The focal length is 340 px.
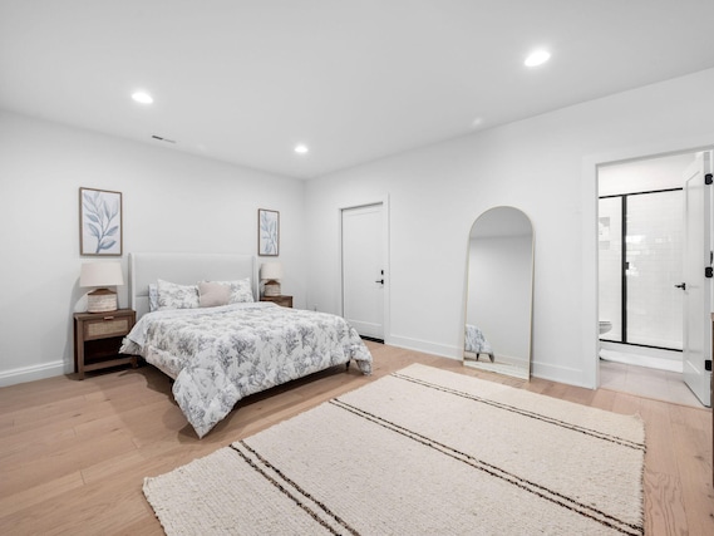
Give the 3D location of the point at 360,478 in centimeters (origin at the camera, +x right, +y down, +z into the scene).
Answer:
(1, 111, 177)

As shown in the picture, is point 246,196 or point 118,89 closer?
point 118,89

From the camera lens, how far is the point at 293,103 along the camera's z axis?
3.09m

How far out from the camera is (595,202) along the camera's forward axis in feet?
10.4

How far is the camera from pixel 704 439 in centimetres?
228

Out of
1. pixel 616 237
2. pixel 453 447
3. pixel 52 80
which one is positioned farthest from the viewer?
pixel 616 237

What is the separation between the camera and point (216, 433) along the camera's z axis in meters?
2.22

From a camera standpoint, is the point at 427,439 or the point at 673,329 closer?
the point at 427,439

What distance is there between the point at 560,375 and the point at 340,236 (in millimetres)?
3386

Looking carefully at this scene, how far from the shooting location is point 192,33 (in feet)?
6.92

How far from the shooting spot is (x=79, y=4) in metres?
1.83

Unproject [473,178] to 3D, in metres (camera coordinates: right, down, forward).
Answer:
(1.31, -1.01, 3.89)

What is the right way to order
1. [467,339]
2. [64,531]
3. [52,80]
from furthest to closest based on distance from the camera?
1. [467,339]
2. [52,80]
3. [64,531]

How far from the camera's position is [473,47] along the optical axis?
7.66ft

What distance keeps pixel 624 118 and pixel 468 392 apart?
2.70 m

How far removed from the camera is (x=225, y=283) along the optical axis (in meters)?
4.28

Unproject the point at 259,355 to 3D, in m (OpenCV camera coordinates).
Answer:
(-0.80, 0.71, 2.70)

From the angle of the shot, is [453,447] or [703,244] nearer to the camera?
[453,447]

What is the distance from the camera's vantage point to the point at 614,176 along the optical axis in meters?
4.74

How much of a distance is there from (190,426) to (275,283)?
290cm

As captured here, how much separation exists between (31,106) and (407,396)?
4.29 metres

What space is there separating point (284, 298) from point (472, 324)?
2644mm

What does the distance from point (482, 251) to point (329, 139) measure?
7.21 ft
